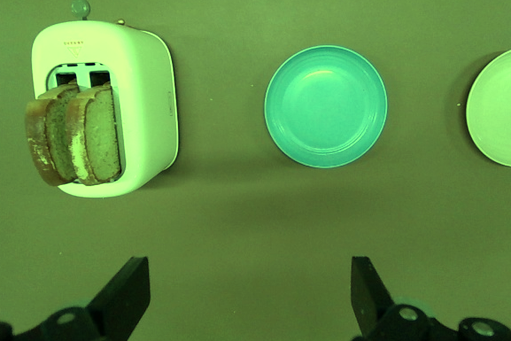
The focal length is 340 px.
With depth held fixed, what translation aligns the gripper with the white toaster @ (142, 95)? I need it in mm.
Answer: In the plane normal to the approach direction, the tool must move to align with the white toaster @ (142, 95) by 154 mm left and 87 mm up.
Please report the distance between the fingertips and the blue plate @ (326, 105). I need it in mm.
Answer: The straight-line distance between the gripper tips and the blue plate @ (326, 105) is 433 mm.
